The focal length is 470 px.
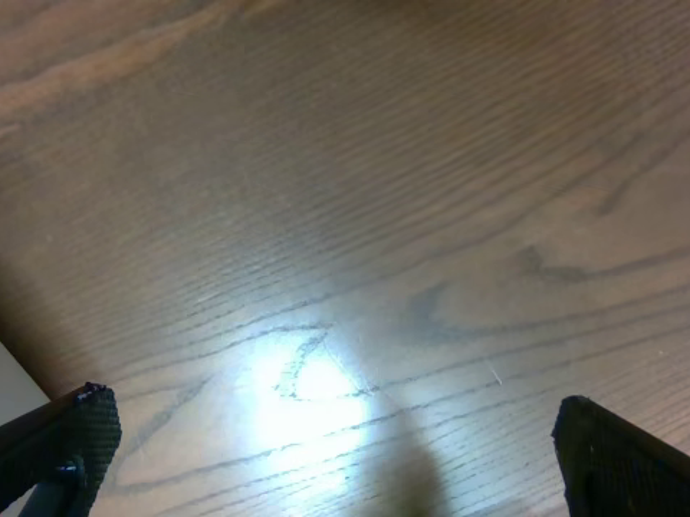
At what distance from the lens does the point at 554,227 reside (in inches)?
10.96

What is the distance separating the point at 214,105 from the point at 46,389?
0.211 m

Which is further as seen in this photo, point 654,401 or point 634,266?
point 654,401

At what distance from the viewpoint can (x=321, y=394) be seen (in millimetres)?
299

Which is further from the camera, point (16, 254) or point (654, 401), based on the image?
point (654, 401)

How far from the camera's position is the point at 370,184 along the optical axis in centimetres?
26.9

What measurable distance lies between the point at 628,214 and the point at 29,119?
0.350 metres

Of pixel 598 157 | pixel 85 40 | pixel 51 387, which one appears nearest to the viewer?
pixel 85 40

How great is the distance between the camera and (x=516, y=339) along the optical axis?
0.294 metres

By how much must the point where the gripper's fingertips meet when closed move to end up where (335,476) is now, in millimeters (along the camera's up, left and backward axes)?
(-112, 4, -219)

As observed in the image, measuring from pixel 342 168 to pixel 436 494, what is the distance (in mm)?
228

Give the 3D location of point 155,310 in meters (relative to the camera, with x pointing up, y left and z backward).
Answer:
(-0.032, 0.116, -0.283)

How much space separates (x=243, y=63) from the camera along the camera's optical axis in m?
0.252

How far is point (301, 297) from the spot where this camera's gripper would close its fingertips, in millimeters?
191

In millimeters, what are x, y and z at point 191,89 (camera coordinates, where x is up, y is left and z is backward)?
(93, 85, -254)

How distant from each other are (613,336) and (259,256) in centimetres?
22.5

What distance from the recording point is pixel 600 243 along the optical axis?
281 millimetres

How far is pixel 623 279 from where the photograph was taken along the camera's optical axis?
0.287m

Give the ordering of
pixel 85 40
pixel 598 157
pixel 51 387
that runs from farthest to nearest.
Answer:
pixel 51 387
pixel 598 157
pixel 85 40

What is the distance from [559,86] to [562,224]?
0.256ft

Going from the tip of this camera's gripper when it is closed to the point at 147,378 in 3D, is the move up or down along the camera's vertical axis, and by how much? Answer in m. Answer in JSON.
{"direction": "down", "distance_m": 0.042}

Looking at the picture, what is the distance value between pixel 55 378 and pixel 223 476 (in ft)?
0.414

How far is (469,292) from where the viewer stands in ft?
0.939

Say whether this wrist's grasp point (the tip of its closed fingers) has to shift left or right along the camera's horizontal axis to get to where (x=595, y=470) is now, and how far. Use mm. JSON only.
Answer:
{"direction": "right", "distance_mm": 47}

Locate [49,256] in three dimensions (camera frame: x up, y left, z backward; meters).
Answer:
(0.001, 0.177, -0.273)

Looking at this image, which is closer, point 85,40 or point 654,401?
point 85,40

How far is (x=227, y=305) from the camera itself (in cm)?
28.4
